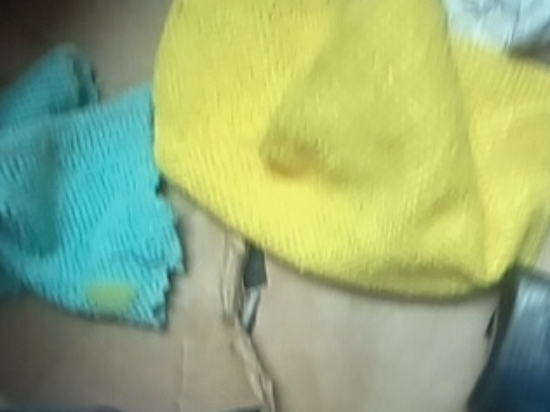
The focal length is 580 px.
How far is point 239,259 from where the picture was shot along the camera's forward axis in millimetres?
163

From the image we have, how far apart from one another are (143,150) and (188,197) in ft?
0.063

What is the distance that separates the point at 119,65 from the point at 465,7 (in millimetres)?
106

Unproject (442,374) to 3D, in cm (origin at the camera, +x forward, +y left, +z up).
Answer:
(15.2, -4.6, -4.7)

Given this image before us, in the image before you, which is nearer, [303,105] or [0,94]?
[303,105]

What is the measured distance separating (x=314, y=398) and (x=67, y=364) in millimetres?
73

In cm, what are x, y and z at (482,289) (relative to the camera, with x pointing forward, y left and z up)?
(15.3, -5.7, -2.3)

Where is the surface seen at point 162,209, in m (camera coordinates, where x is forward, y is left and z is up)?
(0.163, 0.031, -0.001)

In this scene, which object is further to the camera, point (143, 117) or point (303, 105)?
point (143, 117)

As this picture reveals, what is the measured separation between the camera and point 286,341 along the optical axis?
0.162 m

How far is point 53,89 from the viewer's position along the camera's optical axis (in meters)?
0.179

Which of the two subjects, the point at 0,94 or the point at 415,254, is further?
the point at 0,94

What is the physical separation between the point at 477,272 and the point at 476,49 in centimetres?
5.6

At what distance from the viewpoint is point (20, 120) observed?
0.175m

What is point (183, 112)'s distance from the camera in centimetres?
17.1

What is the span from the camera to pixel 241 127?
0.166m

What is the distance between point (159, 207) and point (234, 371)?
50 mm

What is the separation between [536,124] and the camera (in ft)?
0.456

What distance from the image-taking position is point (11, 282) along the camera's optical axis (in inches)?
6.84

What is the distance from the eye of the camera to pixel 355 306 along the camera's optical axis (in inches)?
6.30
